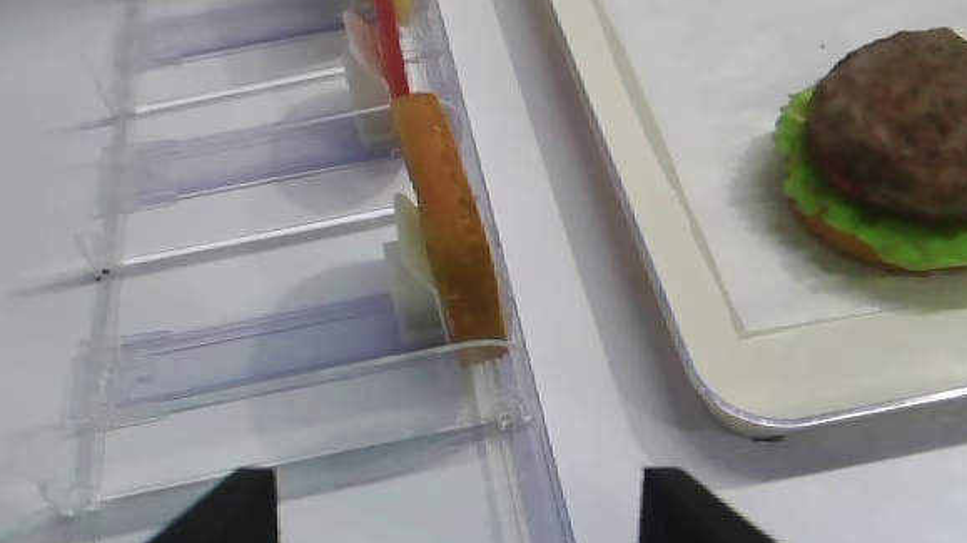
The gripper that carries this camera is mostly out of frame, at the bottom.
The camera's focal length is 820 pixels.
the patty left-right offset relative to the gripper (cm; use signs: + is right): 17
the patty depth estimate (cm): 31
